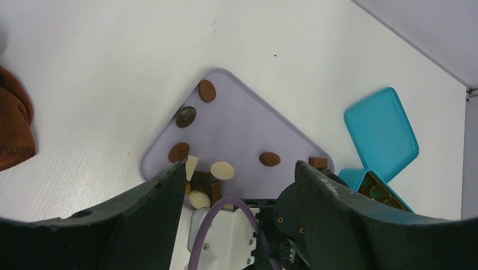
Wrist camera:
Operator: How far apart are the jaw tips and the lilac tray seen at [238, 129]?
Robot: 0.263 m
